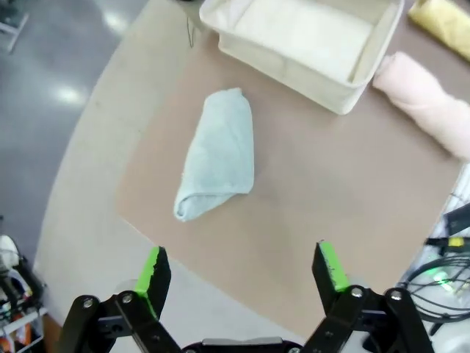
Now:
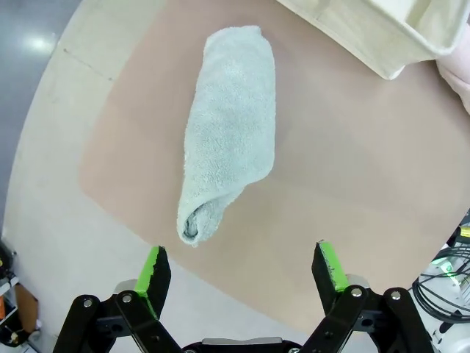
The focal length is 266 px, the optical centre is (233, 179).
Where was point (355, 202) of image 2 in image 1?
[325, 213]
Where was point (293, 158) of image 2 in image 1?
[272, 181]
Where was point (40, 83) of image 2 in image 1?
[75, 131]
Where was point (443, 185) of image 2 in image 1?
[407, 194]
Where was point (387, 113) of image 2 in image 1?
[345, 141]
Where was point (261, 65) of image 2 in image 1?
[241, 115]
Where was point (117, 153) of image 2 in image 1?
[146, 182]
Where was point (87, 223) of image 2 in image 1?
[117, 261]
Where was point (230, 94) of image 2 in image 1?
[217, 135]
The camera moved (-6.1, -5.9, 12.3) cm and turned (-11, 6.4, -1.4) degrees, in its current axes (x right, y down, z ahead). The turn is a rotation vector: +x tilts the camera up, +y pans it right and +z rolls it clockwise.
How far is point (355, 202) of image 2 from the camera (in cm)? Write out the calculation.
Same point in image 1: (325, 213)
Lens distortion: too large to triangulate
Depth by eye ≈ 35.5 cm
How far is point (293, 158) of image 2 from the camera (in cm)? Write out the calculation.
Same point in image 1: (272, 181)
Lens distortion: small
With the camera's turn undone = (272, 181) rotated by (11, -6.4, 1.4) degrees = (243, 130)
Shift in x = 243 - 293 = -50 px
Pixels from centre = 243 - 233 = 10 px
Depth = (focal length * move right - pixels from centre * move ahead) / shift = (266 * (-6.1) - 10 * 12.3) / (-50) = (-1622.6 - 123) / (-50) = -1745.6 / (-50) = 34.9 cm
